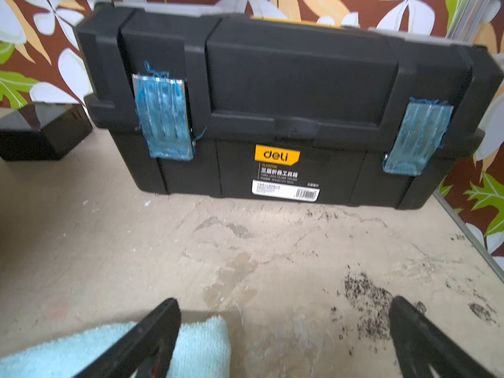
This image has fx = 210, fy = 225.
Q1. Please give the horizontal and the vertical move that line up the jaws with the light blue microfibre cloth at column 203, row 343. [inches] Format: JSON Use signs: + is right and down.
A1. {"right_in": -2.2, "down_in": 2.6}

Q2. How far ahead, along the approach direction, is the light blue microfibre cloth at column 203, row 343 from the gripper fingers, in inches? Format: JSON
A2. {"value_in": 0.9}

